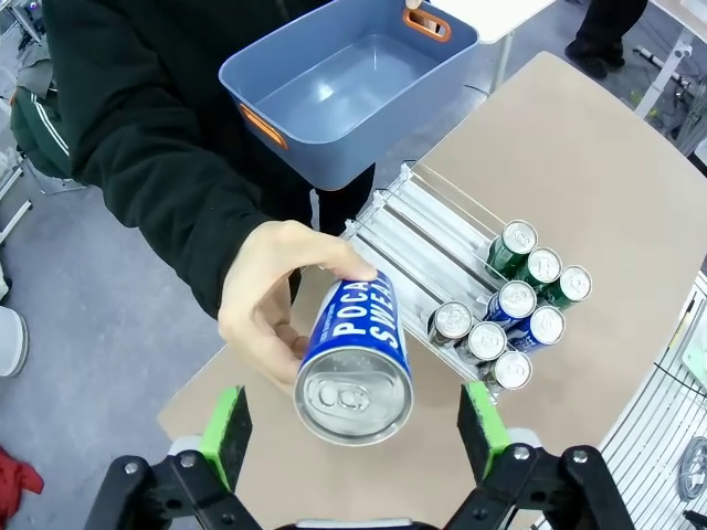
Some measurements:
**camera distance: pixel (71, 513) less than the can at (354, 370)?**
no

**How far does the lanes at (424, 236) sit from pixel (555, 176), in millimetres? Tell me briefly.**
Measured point to point, pixel (555, 176) and the lanes at (424, 236) are 300 millimetres apart.

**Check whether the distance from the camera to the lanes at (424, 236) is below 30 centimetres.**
no

